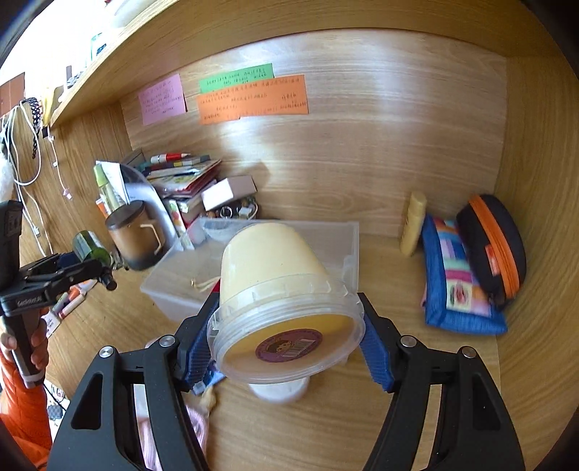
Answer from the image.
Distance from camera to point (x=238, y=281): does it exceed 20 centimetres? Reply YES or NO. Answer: NO
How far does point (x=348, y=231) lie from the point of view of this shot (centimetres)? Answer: Looks like 29.4 centimetres.
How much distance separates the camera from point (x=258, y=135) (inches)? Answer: I'd say 13.7 inches.
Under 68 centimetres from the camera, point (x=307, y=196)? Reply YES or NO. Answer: YES
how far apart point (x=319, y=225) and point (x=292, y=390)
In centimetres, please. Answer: Straight line: 20.8 centimetres.
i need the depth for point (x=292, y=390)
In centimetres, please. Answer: I'd estimate 17.6 centimetres.
